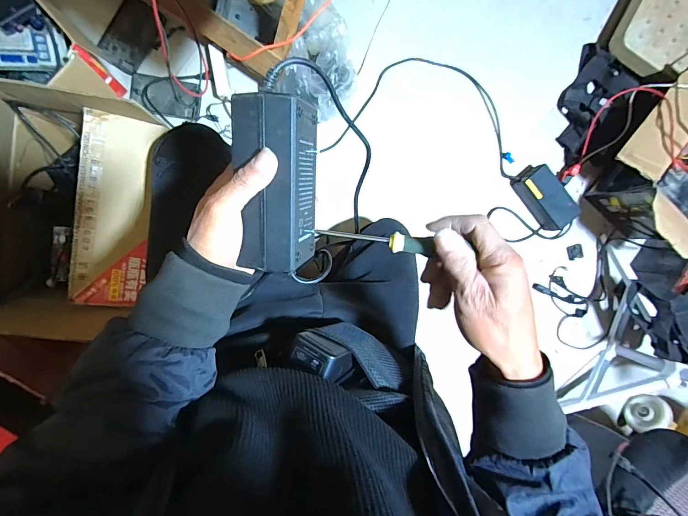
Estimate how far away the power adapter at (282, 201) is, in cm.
34.1
